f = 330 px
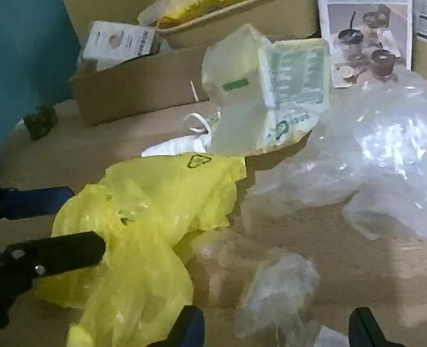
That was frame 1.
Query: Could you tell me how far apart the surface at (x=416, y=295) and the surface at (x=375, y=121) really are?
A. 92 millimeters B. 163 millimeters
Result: A
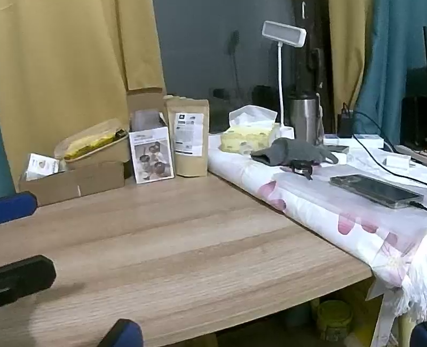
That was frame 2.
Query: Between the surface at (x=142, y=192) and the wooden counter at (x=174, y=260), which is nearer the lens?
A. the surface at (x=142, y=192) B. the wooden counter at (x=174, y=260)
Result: B
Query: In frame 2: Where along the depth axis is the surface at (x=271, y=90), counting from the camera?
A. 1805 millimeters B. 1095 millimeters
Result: B
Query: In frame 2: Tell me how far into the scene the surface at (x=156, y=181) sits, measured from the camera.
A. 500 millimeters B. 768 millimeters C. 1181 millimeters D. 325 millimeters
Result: B
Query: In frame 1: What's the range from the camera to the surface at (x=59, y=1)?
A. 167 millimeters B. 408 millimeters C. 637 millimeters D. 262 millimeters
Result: B
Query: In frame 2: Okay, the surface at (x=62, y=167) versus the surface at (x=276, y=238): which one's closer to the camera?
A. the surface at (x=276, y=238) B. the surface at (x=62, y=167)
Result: A
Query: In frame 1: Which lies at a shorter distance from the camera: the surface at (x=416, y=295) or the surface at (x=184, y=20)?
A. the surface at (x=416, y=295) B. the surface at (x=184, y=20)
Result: A
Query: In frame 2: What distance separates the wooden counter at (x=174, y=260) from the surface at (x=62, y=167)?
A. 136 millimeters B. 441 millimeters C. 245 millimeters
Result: B
